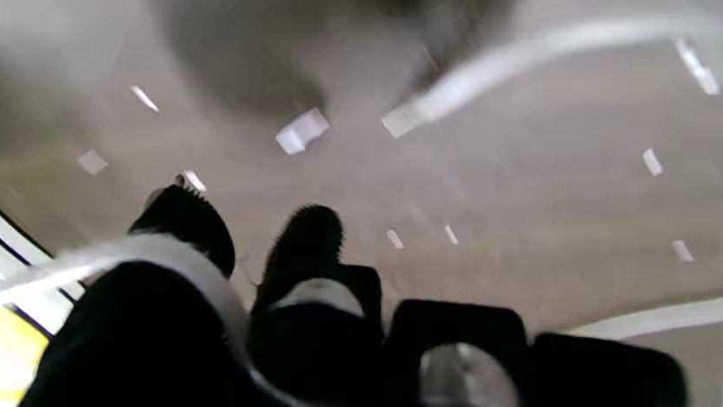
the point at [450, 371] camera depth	61 millimetres
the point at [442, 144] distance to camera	170 millimetres
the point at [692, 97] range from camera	153 millimetres
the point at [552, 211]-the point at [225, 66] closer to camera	The point at [225, 66]
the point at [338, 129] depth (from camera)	166 millimetres
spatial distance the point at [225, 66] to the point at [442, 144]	78 millimetres
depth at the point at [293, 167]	180 millimetres
